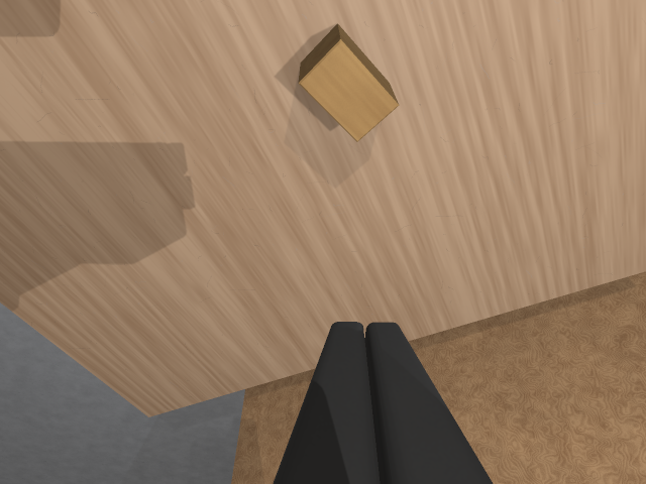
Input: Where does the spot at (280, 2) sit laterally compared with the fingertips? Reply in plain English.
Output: The sideways correction needed to align the end effector with the spot at (280, 2) is 38 mm to the left.
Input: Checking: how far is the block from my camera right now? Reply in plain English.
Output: Looking through the camera, the block is about 257 mm away.
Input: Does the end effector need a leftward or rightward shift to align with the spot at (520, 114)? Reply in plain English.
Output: The spot at (520, 114) is positioned to the gripper's right.
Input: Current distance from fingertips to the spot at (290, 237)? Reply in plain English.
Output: The distance from the fingertips to the spot at (290, 237) is 285 mm.
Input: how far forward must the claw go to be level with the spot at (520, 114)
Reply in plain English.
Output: Along the gripper's pointing direction, the spot at (520, 114) lies ahead of the fingertips by 246 mm.
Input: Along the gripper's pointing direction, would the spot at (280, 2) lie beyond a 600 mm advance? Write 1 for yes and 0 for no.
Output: 0
